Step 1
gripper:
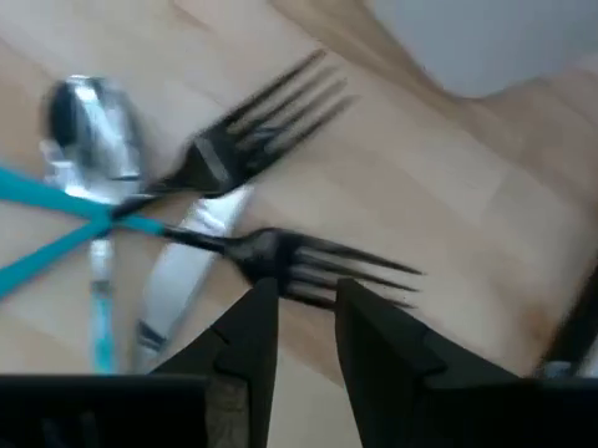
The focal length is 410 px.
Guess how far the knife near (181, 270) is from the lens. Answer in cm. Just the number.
14.8
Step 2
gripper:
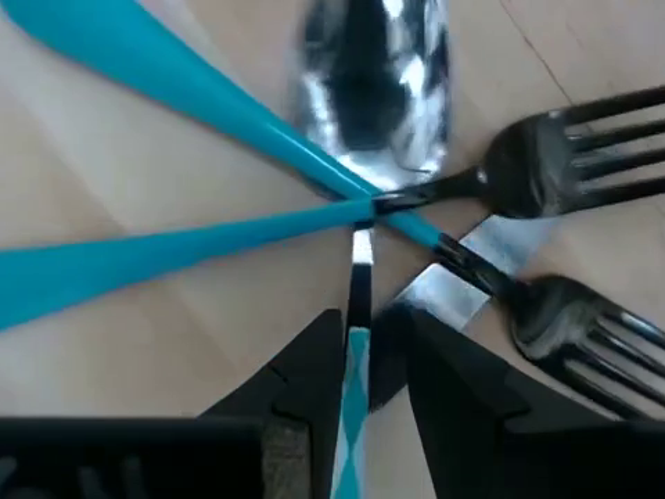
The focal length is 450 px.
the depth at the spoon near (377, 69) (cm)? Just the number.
10.3
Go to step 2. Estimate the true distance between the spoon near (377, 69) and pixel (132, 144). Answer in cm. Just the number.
5.8
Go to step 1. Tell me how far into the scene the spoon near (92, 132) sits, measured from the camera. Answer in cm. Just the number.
14.1
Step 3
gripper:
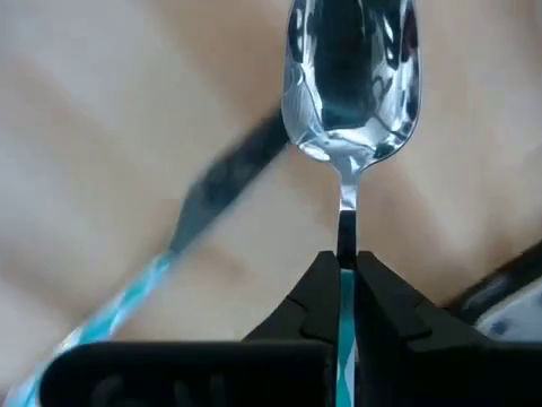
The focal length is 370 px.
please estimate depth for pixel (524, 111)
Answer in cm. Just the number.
15.8
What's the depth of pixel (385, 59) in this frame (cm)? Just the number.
9.1
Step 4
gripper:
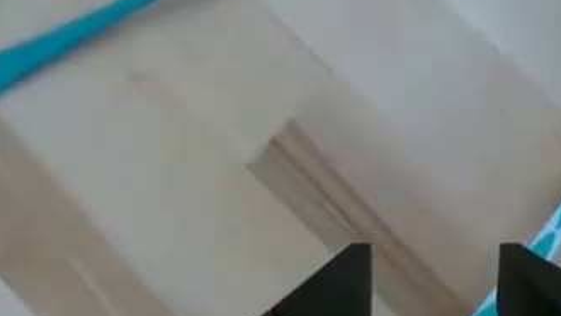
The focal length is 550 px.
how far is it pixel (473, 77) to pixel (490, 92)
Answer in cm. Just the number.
0.7
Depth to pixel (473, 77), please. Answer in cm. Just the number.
17.2
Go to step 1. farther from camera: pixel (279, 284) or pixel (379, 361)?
pixel (279, 284)
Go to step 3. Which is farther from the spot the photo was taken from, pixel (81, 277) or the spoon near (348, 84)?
pixel (81, 277)
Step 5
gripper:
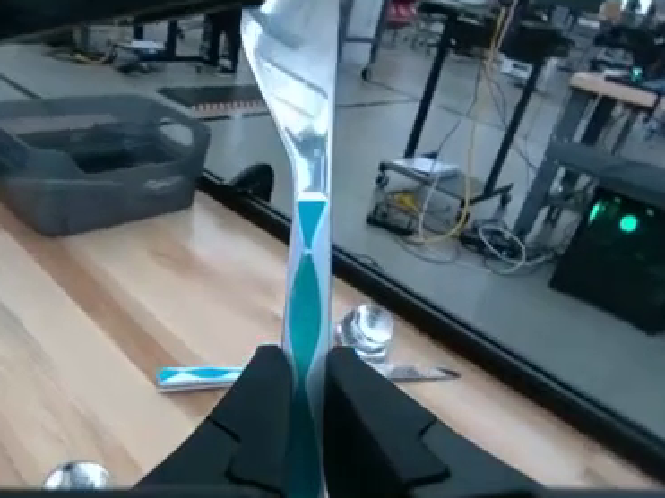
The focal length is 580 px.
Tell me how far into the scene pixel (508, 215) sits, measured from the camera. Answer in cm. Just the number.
321.5
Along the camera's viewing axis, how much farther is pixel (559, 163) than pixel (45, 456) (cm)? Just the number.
253.9
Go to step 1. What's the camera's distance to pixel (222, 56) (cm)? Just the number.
15.4
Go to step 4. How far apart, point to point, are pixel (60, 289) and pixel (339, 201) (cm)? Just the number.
10.2
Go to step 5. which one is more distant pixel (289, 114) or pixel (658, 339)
pixel (658, 339)
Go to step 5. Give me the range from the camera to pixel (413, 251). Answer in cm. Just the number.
269.0
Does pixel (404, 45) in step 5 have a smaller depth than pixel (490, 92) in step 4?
No.
